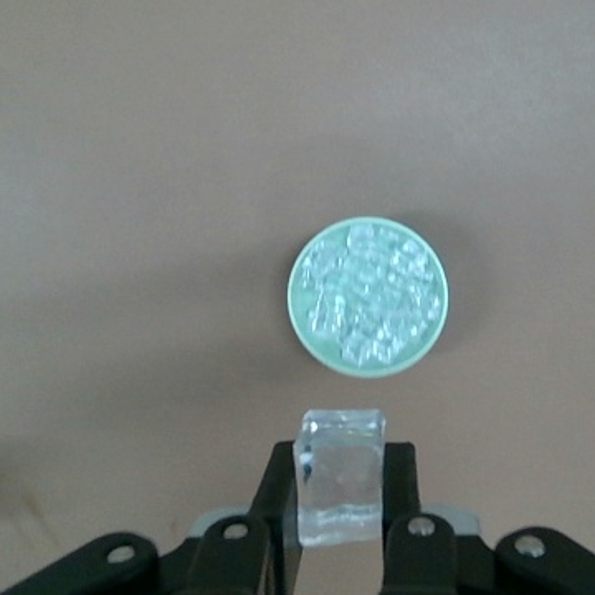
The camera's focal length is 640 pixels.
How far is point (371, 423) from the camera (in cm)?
16.2
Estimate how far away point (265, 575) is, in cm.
11.0
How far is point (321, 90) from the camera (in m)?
0.564
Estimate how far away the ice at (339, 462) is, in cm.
15.0
